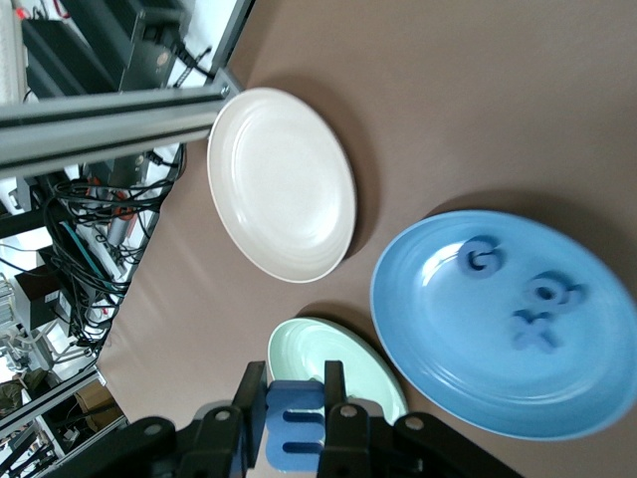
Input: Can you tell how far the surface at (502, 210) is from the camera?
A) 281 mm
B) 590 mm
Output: A
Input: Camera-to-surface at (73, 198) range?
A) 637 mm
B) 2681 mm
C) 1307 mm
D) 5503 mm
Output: A
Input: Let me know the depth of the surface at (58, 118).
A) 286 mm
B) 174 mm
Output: A
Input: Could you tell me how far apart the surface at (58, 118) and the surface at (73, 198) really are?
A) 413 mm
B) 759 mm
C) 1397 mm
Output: A
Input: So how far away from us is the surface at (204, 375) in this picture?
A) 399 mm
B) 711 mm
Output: B
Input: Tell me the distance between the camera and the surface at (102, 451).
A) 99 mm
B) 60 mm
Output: A
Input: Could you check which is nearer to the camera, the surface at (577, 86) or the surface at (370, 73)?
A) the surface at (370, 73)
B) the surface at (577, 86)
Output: B
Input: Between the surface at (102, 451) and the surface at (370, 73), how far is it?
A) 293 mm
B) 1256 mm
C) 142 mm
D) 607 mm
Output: A
